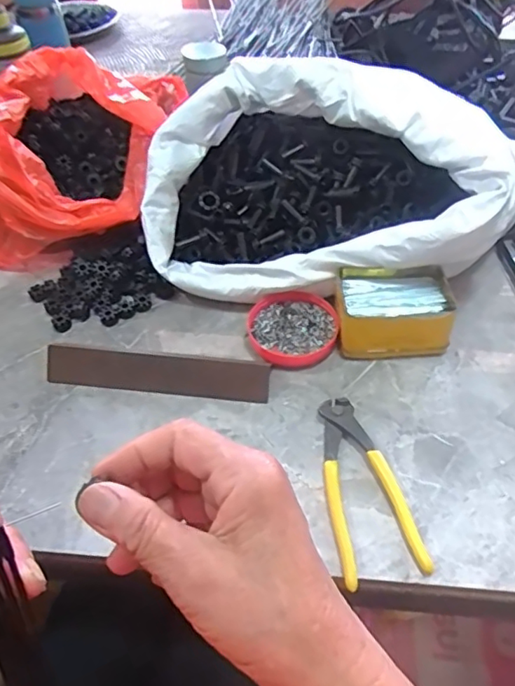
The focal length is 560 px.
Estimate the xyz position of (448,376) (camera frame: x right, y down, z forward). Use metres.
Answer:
(0.188, 0.033, 0.537)

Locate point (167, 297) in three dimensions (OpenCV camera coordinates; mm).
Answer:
(-100, -51, 634)

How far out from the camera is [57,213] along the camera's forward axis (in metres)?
0.644

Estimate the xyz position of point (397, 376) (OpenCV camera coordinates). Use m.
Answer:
(0.139, 0.033, 0.543)

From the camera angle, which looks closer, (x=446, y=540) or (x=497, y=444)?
(x=446, y=540)

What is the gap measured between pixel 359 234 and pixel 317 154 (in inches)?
5.70

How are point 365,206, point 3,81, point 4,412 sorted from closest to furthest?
point 4,412, point 365,206, point 3,81

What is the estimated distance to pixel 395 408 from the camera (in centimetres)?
51.6

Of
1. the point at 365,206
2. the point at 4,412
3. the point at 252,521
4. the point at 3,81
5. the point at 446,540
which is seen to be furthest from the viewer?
the point at 3,81

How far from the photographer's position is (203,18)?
3.901 ft

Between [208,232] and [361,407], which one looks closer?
[361,407]

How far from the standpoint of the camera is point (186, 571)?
0.220 metres

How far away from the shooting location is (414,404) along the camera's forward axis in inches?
20.38

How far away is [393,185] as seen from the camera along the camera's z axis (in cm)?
61.1

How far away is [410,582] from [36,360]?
0.414 m

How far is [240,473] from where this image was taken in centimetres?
23.4

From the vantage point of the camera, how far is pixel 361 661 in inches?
8.46

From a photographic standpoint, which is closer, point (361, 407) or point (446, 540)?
point (446, 540)

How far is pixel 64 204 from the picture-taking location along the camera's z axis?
2.157ft

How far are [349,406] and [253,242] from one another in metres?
0.222

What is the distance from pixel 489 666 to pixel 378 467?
2.747 ft

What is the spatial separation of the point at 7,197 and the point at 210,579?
54.8 centimetres

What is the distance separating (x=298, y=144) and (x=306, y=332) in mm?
246
